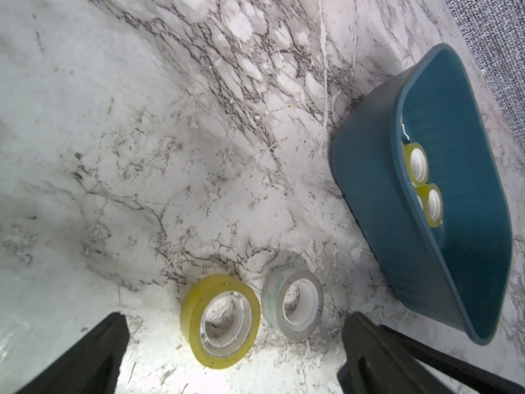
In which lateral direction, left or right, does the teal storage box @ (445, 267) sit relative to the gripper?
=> Right
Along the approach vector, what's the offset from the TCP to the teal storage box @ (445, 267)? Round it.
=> 7 centimeters
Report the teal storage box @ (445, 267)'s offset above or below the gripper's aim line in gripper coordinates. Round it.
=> 4 centimeters down
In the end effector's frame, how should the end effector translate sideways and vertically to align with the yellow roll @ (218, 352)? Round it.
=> 1 centimeter left, 5 centimeters down
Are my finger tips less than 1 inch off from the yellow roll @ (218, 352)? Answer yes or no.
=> No
